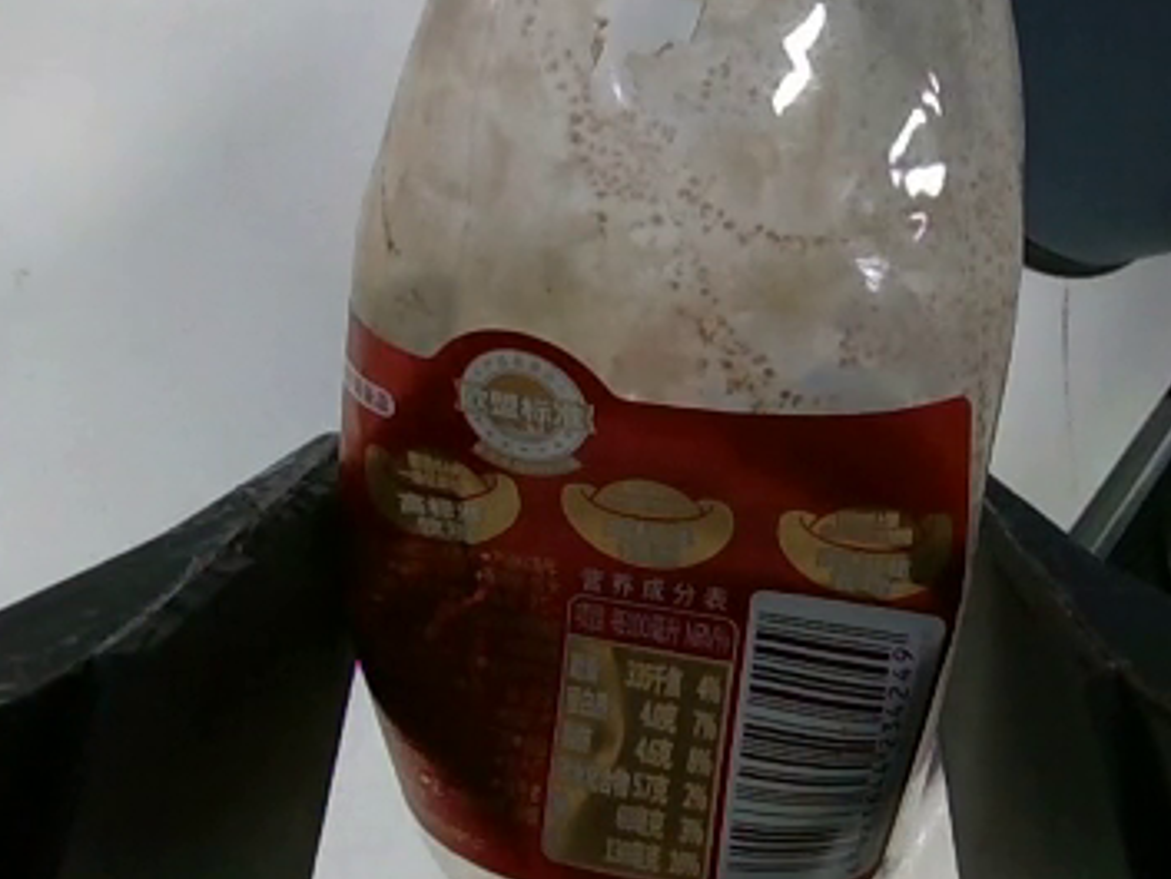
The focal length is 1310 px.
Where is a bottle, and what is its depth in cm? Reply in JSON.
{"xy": [688, 250], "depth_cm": 10.3}
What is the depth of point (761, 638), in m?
0.114
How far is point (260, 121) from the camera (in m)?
0.365
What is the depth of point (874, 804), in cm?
12.3
